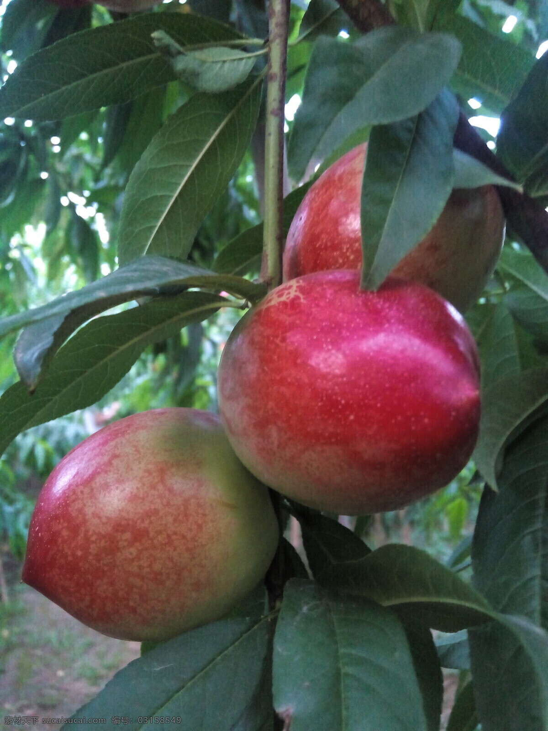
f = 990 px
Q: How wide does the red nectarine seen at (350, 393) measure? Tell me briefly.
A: Close to 6.5 centimeters.
